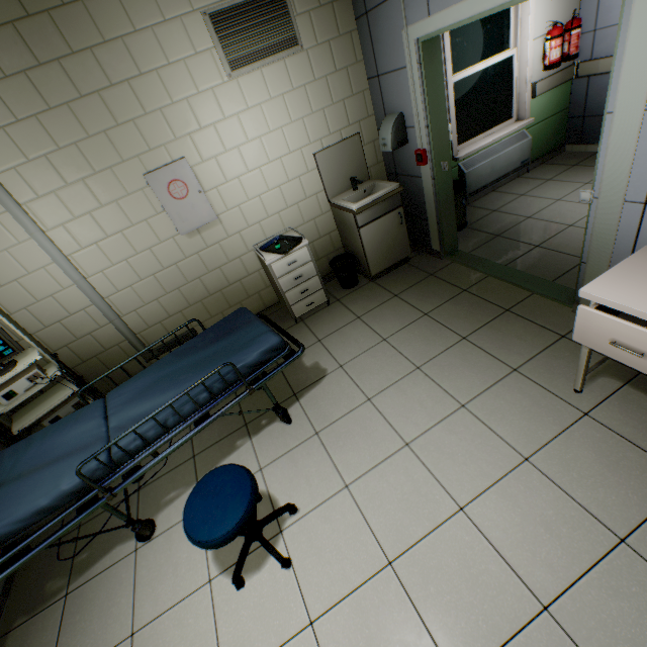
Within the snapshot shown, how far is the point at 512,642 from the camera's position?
1.41m

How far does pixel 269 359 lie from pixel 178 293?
190 centimetres

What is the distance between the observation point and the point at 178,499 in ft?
8.22

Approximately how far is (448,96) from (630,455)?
13.3 feet

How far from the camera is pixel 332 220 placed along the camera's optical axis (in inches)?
157

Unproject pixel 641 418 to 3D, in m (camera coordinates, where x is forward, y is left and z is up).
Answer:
(1.91, -1.88, -0.56)

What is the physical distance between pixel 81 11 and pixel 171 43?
606 millimetres

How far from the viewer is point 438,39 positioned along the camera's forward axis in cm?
271

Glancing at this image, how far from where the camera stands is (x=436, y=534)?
1.80 meters

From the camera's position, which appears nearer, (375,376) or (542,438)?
(542,438)

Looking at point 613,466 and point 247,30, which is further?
point 247,30

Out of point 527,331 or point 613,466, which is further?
point 527,331

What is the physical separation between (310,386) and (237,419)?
736 mm

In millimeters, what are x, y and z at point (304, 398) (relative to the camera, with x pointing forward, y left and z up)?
(2883, 167, -671)

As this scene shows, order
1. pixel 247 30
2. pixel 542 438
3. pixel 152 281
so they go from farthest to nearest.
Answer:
1. pixel 152 281
2. pixel 247 30
3. pixel 542 438

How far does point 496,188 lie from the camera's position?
4840 mm

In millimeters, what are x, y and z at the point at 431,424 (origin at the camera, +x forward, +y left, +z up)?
(2311, -769, -718)

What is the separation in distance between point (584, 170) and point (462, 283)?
2872 mm

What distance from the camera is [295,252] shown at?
11.1ft

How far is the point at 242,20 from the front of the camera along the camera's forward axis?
9.18 ft

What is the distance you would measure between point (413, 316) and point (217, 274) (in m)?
2.21

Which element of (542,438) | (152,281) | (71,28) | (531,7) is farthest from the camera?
(531,7)

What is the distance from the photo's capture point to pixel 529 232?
373 centimetres
